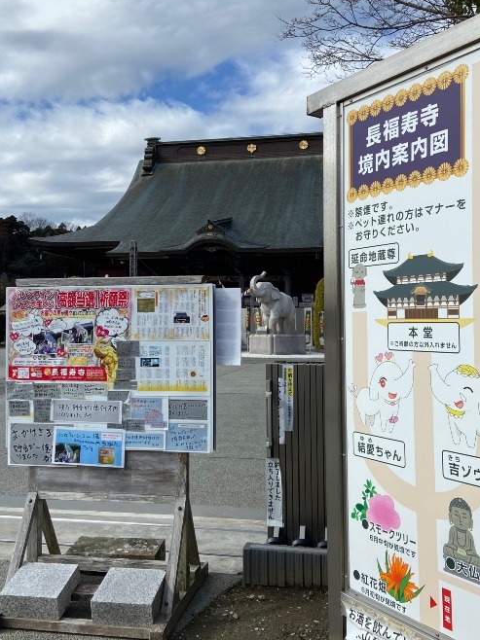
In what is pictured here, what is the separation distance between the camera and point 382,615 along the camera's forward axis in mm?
2297

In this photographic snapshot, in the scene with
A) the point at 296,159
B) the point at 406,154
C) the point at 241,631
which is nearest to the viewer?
the point at 406,154

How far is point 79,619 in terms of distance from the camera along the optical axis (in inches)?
138

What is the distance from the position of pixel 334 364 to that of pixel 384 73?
3.31 feet

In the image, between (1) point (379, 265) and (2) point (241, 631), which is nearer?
(1) point (379, 265)

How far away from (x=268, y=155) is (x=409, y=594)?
108ft

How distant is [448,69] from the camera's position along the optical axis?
2005 millimetres

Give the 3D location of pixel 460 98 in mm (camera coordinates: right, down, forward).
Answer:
(643, -647, 1966)

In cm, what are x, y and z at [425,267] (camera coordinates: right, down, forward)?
(57, -16, 207)

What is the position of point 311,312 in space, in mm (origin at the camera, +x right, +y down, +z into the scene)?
(2587, -279, 24872)

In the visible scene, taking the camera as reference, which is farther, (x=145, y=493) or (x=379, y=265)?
(x=145, y=493)

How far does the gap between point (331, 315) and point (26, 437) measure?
219 cm

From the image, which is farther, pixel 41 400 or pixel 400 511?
pixel 41 400

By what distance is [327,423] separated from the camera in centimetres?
249

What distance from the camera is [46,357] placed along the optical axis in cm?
385

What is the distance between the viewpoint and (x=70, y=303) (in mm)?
3817

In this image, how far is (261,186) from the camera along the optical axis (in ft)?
107

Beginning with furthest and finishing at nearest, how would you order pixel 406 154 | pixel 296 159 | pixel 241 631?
pixel 296 159 → pixel 241 631 → pixel 406 154

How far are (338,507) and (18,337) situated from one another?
2.22 meters

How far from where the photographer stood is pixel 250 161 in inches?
1342

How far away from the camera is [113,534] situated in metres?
4.94

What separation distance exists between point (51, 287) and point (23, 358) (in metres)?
0.43

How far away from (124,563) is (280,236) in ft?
81.7
